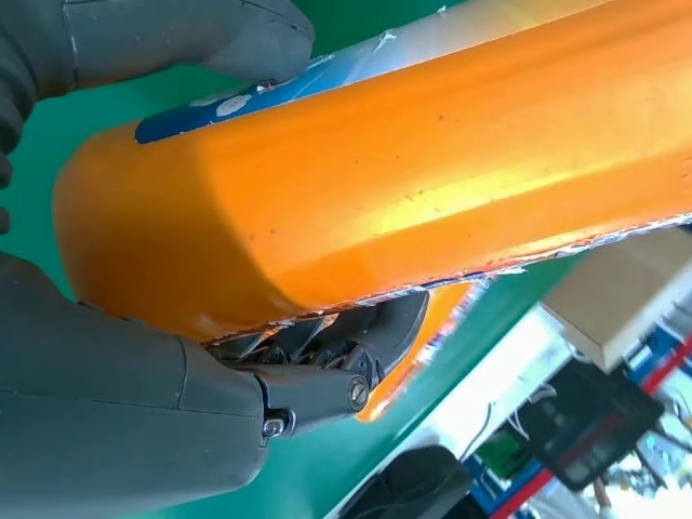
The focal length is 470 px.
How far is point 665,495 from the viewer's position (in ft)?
9.443

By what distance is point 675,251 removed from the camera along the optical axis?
2.190 ft

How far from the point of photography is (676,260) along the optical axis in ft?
2.178

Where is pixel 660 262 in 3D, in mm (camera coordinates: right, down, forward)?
(441, 4, 671)

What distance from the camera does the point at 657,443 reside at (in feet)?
9.572

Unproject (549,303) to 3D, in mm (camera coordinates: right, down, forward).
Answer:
(306, 66, 713)

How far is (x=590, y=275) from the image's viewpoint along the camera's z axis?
2.299 ft

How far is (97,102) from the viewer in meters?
0.211

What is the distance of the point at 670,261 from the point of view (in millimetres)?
666

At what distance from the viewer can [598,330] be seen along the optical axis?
676 mm

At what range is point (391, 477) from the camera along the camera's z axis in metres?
0.765

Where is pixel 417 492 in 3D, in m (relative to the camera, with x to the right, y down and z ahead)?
(0.115, 0.374, 0.743)
